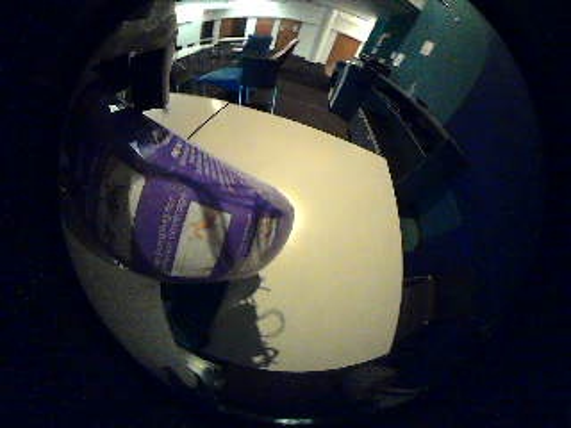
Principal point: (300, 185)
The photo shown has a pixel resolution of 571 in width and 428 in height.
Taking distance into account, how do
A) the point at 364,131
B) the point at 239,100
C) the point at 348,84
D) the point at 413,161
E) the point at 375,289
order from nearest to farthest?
the point at 375,289 → the point at 413,161 → the point at 239,100 → the point at 364,131 → the point at 348,84

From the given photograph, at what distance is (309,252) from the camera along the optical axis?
1.004ft

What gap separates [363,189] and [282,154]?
0.323m

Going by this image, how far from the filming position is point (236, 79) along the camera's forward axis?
134.2 centimetres

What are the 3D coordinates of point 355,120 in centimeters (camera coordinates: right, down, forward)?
(95.4, -107.3, 209.9)

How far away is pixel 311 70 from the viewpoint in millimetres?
4524

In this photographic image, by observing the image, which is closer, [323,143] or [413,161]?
[323,143]

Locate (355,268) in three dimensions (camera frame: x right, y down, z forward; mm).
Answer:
(148, 234, 305)

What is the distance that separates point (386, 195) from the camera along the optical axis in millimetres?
490

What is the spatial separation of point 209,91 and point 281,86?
5.618 ft

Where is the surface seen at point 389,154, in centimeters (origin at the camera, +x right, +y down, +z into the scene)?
(104.1, -32.5, 137.1)

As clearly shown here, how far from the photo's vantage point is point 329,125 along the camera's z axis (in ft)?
7.571

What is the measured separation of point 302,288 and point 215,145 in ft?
1.658

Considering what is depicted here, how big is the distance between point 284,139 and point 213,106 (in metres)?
0.410

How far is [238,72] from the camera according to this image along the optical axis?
1.513 metres

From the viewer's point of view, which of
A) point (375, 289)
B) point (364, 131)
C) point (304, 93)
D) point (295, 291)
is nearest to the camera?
point (295, 291)

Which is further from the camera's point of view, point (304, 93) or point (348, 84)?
point (304, 93)

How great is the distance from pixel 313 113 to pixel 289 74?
2.598 meters

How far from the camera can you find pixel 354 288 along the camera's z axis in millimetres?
273

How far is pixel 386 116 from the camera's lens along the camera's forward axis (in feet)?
5.307

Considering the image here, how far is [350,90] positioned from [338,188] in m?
2.513

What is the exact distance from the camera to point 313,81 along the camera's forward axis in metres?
3.812

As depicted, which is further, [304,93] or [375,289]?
[304,93]
